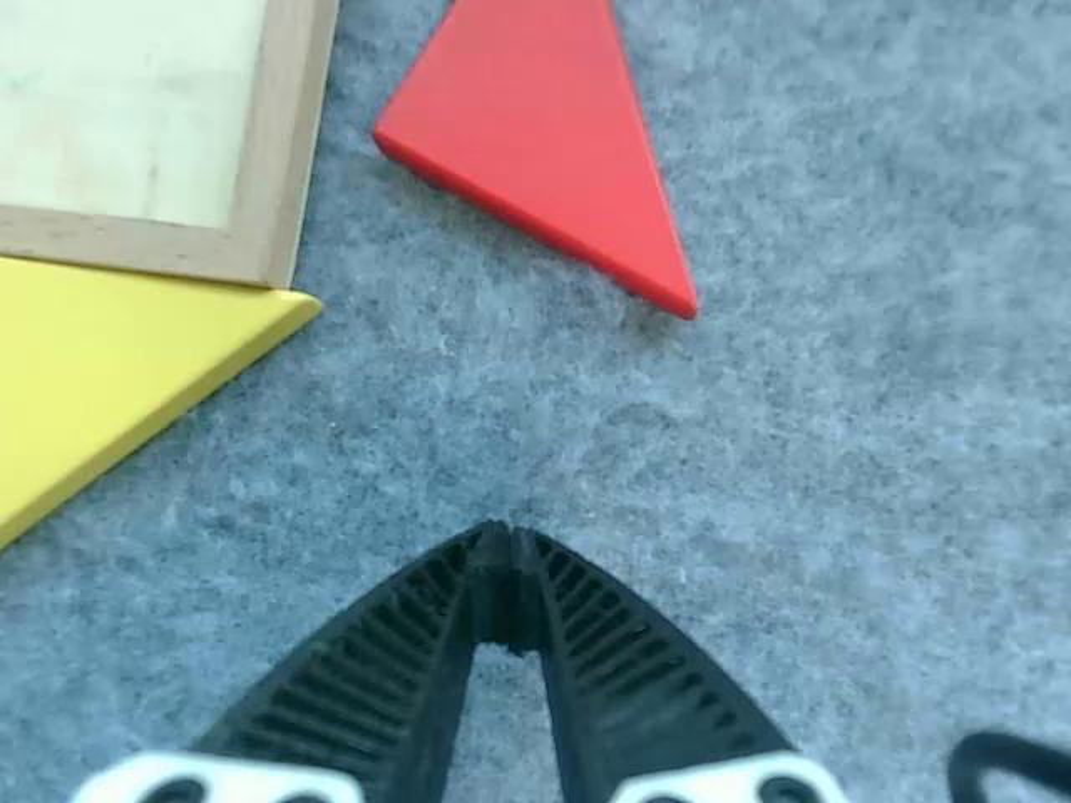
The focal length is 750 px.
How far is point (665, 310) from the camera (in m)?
0.14
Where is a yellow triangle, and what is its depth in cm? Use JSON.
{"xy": [101, 393], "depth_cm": 13.2}
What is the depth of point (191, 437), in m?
0.14
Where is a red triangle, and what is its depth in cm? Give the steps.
Location: (536, 141)
Opposite edges: (527, 233), (625, 56)
Size in pixels = √((625 - 527)² + (233 - 56)²) = 202 px
Physical size ≈ 3.6 cm
Distance from the camera = focal length · physical size / size in pixels = 750 · 3.6 / 202 = 13.4 cm
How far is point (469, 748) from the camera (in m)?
0.13
